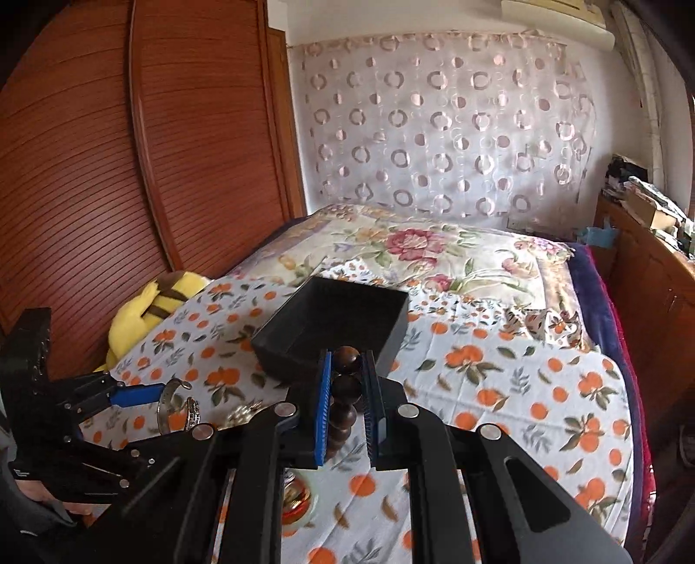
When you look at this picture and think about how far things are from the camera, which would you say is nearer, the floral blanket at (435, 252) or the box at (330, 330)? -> The box is nearer the lens.
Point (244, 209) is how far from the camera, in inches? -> About 43.5 in from the camera.
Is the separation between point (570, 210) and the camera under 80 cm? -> No.
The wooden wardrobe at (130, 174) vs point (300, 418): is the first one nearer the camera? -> No.
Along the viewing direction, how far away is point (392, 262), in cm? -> 101.3 cm or so.
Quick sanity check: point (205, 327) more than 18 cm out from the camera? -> Yes.
